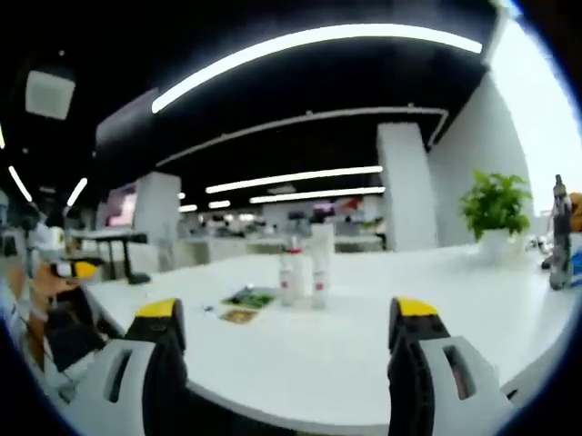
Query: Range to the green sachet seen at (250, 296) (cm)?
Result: 48.6 cm
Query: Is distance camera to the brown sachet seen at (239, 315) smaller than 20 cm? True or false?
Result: False
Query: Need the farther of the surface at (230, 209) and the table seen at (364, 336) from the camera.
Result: The surface at (230, 209)
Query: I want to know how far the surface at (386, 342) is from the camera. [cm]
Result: 22.4 cm
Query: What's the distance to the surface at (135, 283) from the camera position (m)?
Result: 0.476 m
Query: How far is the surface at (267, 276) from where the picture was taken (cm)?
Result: 71.6 cm
